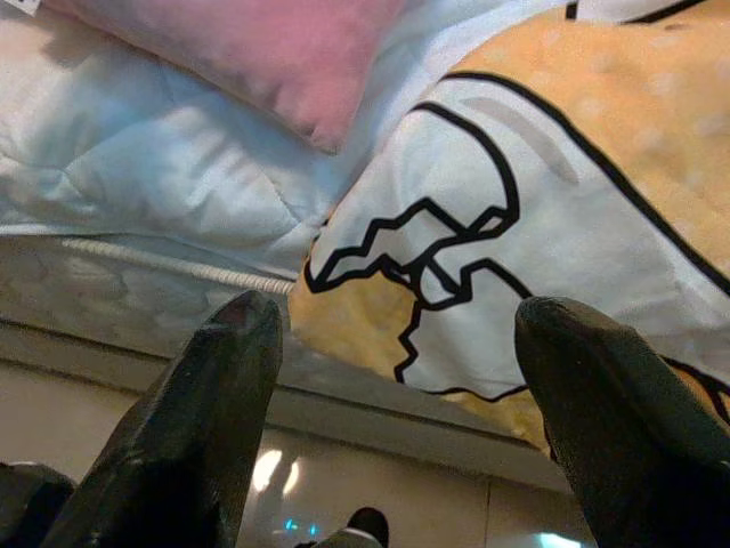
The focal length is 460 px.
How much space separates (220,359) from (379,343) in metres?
0.234

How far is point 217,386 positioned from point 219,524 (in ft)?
0.065

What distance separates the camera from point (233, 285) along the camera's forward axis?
0.342 metres

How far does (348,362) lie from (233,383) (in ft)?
0.830

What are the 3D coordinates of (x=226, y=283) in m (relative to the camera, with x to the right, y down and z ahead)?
(-0.103, 0.009, 0.341)

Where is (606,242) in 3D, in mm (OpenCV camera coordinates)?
(122, -15, 234)

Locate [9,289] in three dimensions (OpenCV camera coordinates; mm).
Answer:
(-354, 18, 457)

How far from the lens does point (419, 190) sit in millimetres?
245

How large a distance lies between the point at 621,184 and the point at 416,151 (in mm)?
102

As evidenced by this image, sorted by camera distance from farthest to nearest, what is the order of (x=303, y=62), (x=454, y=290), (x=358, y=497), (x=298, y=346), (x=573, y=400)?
(x=358, y=497) → (x=298, y=346) → (x=454, y=290) → (x=303, y=62) → (x=573, y=400)

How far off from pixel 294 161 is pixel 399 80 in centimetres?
7.6

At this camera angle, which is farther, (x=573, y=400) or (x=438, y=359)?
(x=438, y=359)

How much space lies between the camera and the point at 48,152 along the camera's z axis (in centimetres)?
28.9

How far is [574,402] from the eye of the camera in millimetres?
80

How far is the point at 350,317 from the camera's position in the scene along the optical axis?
0.948 feet

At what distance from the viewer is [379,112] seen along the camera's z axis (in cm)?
25.8

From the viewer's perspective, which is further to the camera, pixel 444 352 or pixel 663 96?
pixel 444 352

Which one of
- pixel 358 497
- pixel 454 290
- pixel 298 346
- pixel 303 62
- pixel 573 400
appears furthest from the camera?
pixel 358 497

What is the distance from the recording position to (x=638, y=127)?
0.224 m

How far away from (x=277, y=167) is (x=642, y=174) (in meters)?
0.196

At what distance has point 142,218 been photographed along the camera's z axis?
30.7 cm

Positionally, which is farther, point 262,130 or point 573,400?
point 262,130

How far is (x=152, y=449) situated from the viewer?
0.057 m
